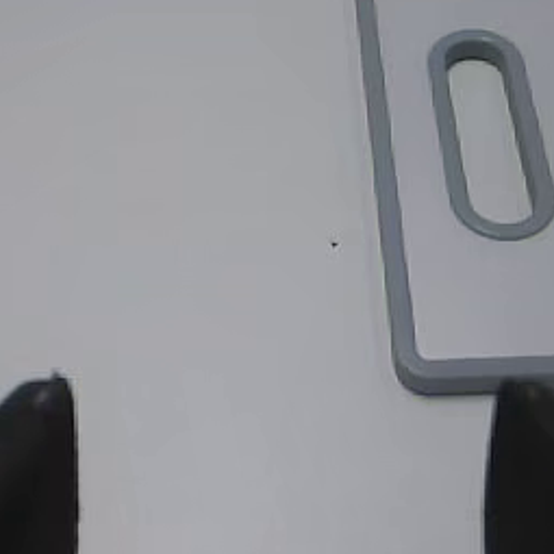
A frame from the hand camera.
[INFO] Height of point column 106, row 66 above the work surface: 0 millimeters.
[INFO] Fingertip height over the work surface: 225 millimeters.
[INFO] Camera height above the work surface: 339 millimeters.
